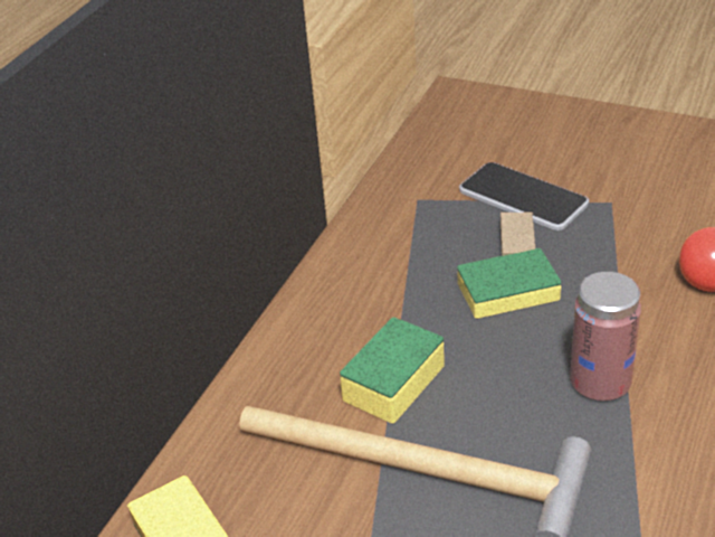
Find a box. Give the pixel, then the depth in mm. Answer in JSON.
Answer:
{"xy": [516, 233], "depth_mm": 1274}

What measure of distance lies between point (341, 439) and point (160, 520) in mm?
181

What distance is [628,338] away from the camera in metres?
1.040

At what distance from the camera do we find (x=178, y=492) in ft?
3.290

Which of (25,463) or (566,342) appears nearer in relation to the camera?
(566,342)

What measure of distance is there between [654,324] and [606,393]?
0.132m

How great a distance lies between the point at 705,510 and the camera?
98.5cm

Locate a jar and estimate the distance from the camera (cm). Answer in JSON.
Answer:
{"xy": [604, 336], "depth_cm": 103.3}

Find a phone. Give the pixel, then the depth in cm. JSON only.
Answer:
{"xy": [524, 195], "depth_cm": 134.9}

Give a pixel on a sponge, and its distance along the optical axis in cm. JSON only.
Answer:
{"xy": [392, 369], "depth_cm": 108.8}

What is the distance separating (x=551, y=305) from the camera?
3.951 feet

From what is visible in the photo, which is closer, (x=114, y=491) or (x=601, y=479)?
(x=601, y=479)

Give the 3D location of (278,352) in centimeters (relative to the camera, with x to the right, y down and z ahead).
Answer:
(-8.3, 8.8, 117.8)

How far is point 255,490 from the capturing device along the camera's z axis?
1037 mm

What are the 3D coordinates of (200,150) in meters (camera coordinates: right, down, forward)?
(-0.203, -0.152, 1.452)

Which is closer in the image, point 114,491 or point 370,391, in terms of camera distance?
point 370,391

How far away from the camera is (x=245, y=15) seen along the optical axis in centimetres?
148.5

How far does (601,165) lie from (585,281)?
1.293 feet

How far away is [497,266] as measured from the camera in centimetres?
122.0

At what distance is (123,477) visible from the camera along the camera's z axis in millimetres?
1446

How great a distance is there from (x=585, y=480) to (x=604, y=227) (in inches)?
14.97
